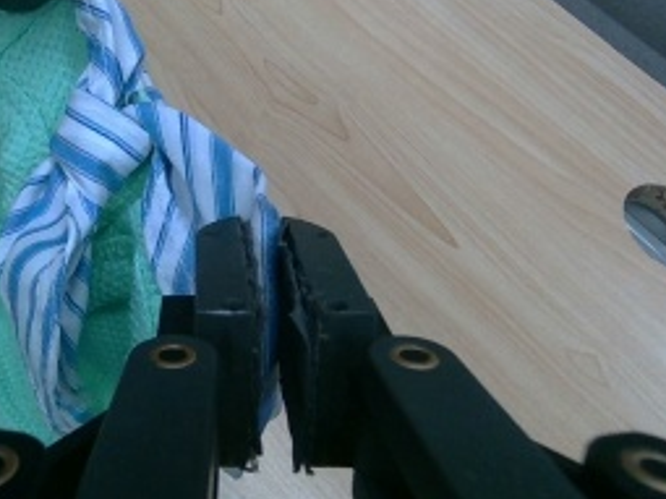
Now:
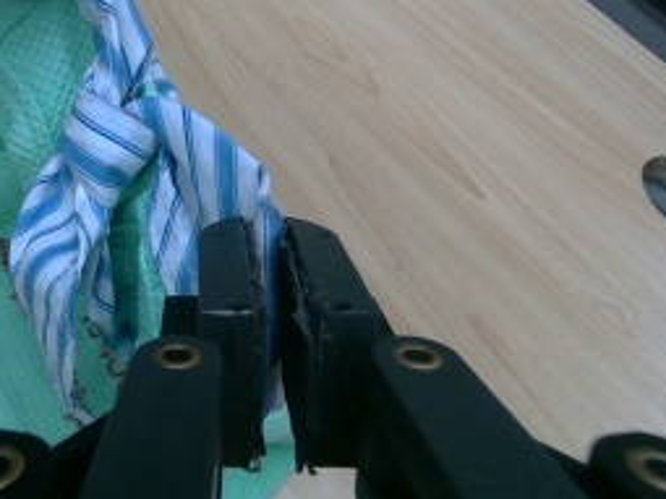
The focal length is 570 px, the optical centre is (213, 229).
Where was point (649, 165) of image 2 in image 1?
[633, 194]
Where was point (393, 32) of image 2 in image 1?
[364, 67]
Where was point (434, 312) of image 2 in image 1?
hidden
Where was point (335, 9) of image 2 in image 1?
[304, 46]
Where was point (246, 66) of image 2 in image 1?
[212, 119]
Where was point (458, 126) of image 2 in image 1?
[431, 168]
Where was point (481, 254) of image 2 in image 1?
[452, 308]
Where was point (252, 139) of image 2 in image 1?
hidden
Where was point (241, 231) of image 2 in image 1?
on the gripper
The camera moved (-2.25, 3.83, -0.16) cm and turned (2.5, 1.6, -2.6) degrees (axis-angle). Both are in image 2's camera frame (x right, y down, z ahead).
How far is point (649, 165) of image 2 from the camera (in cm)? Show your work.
In image 1: (633, 194)
Lens distortion: small
Without the rotation = (633, 194) rotated by (-2.5, -1.6, 2.6) degrees = (609, 238)
Disparity in y = 238 - 165 = 73 px
Pixels from centre = 238 - 229 = 9 px
Depth = (focal length * move down - pixels from centre * move ahead) / disparity = (570 * 3.83 - 9 * (-0.16)) / 73 = (2183.1 - (-1.44)) / 73 = 2184.54 / 73 = 29.9 cm
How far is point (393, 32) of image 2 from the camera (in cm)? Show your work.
In image 1: (364, 67)
Lens distortion: small
Without the rotation = (364, 67) rotated by (-2.5, -1.6, 2.6) degrees = (352, 101)
Disparity in y = 101 - 32 = 69 px
Pixels from centre = 101 - 229 = -128 px
Depth = (focal length * move down - pixels from centre * move ahead) / disparity = (570 * 3.83 - (-128) * (-0.16)) / 69 = (2183.1 - 20.48) / 69 = 2162.62 / 69 = 31.3 cm
